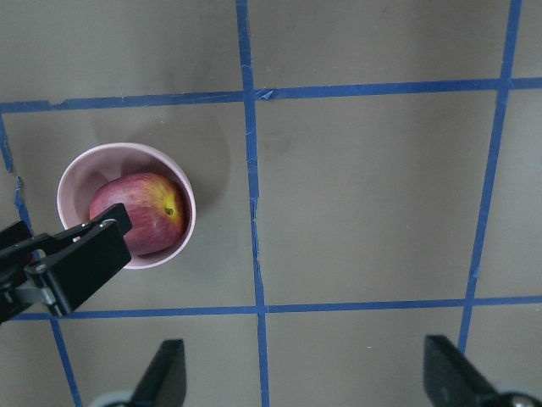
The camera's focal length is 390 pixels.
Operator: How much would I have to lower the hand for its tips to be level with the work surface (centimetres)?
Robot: 24.7 cm
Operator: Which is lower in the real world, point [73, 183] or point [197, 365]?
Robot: point [197, 365]
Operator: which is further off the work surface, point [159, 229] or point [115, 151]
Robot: point [159, 229]
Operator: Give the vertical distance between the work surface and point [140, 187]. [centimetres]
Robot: 5.0 cm
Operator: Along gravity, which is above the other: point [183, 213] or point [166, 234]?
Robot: point [166, 234]
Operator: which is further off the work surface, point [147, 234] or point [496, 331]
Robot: point [147, 234]
